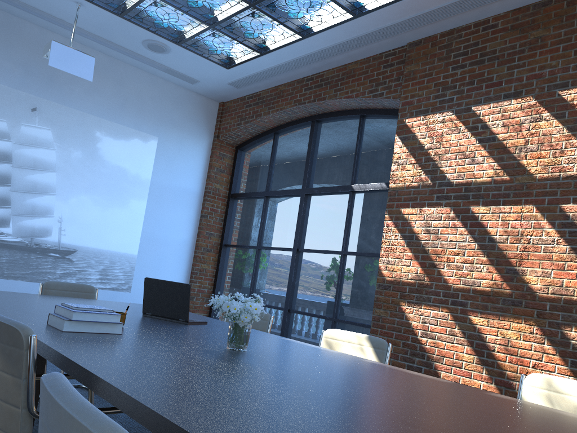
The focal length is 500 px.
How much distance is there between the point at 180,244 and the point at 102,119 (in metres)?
2.16

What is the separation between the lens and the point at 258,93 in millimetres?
7509

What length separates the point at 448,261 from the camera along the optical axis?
4.65m

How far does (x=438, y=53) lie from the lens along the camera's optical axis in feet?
16.9

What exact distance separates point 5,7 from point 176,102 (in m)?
2.50

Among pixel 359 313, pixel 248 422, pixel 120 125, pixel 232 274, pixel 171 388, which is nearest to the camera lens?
pixel 248 422

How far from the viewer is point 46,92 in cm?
649

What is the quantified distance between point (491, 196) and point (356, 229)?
2.01 m

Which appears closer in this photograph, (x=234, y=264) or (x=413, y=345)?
(x=413, y=345)

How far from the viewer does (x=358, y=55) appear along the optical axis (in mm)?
5936

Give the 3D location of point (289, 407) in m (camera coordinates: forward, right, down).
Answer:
(1.52, 0.00, 0.52)

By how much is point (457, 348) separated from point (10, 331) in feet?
12.3

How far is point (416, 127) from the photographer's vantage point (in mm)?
5191

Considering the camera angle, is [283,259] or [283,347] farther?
[283,259]

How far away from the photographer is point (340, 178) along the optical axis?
6.56 m

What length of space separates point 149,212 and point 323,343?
15.3ft

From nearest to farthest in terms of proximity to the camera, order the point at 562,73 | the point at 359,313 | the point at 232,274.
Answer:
the point at 562,73, the point at 359,313, the point at 232,274

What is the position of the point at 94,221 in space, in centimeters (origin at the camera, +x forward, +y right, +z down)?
(694, -270, -20)

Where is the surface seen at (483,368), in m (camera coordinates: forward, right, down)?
(4.23, 1.65, 1.12)

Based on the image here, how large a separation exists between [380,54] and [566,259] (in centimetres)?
317

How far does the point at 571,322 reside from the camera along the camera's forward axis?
380 cm

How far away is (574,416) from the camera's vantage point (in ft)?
6.91

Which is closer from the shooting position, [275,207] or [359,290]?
[359,290]
